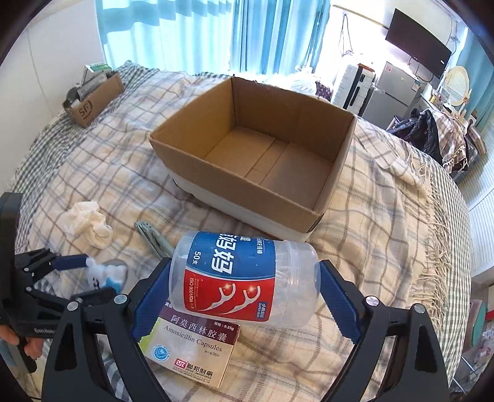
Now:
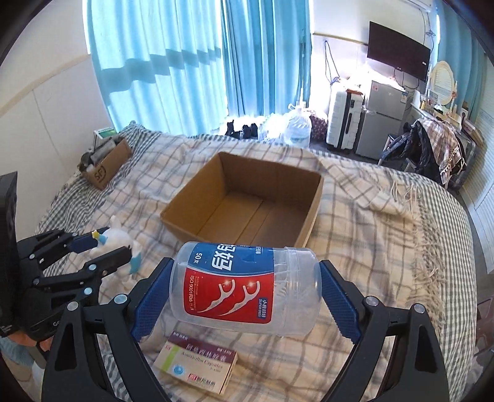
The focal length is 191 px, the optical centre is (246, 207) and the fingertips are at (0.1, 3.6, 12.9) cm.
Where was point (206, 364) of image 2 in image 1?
[199, 344]
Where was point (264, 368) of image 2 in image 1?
[275, 348]
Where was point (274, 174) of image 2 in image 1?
[295, 109]
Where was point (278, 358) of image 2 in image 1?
[293, 335]
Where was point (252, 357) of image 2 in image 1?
[260, 335]
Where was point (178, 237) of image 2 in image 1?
[170, 169]
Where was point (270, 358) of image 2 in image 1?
[284, 335]
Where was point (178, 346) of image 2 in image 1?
[161, 317]
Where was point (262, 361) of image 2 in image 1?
[274, 340]
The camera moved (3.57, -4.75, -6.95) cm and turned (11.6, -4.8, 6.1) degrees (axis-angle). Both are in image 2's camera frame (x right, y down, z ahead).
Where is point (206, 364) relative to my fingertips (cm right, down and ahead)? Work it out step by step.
In image 1: (199, 344)
Lens distortion: too large to triangulate
Depth by eye ~ 18.8 cm
Right of the camera ~ -5.4 cm
Down from the camera ~ 21.1 cm
From the fingertips = (right, down, depth) - fingertips = (-5.4, 21.1, 18.8) - (0.1, 3.6, 12.9) = (-5.5, 17.5, 5.9) cm
Is that point where the fingertips would close? no
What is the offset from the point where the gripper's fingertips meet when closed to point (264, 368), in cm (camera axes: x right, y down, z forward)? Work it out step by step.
In image 1: (275, 348)
Lens distortion: too large to triangulate
Depth by eye ~ 19.6 cm
Right of the camera ~ 2.6 cm
Down from the camera ~ 22.6 cm
From the fingertips = (right, down, depth) - fingertips = (2.6, 22.6, 19.6) - (0.1, 3.6, 12.9) = (2.5, 19.0, 6.7) cm
Is that point where the fingertips would close? no
